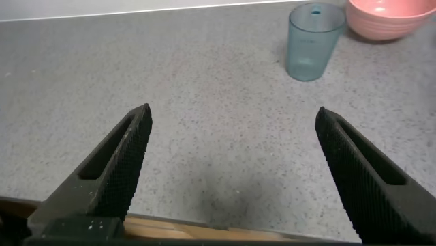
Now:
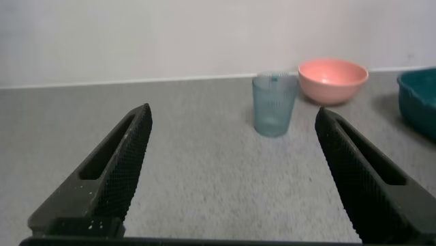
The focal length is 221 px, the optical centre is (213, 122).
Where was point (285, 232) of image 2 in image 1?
[307, 183]
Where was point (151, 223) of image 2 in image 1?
[181, 166]
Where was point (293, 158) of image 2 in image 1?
[325, 106]
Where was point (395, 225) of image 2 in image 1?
on the gripper
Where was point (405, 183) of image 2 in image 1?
on the gripper
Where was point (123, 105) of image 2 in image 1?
[144, 40]
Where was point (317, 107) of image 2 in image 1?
[363, 44]
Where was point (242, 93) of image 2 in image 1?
[275, 25]
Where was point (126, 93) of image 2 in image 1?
[146, 24]
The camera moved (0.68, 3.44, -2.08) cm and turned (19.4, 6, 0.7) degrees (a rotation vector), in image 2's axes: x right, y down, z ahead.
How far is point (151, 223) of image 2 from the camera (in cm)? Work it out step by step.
Same point in image 1: (181, 166)
Lens distortion: small
With the camera's turn undone = (181, 166) rotated by (-19.4, -6, -0.7) degrees = (151, 256)
Disparity in y = 256 - 223 = 33 px
Pixels from centre = 256 - 122 = 134 px
Depth = (focal length * move down - pixels from centre * move ahead) / disparity = (221 * 3.44 - 134 * (-2.08)) / 33 = (760.24 - (-278.72)) / 33 = 1038.96 / 33 = 31.5 cm
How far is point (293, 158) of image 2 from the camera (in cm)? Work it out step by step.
Same point in image 1: (325, 106)
Lens distortion: small
With the camera's turn undone = (325, 106) rotated by (-19.4, -6, -0.7) degrees = (300, 180)
Disparity in y = 180 - 158 = 22 px
Pixels from centre = 180 - 122 = 58 px
Depth = (focal length * move down - pixels from centre * move ahead) / disparity = (221 * 3.44 - 58 * (-2.08)) / 22 = (760.24 - (-120.64)) / 22 = 880.88 / 22 = 40.0 cm
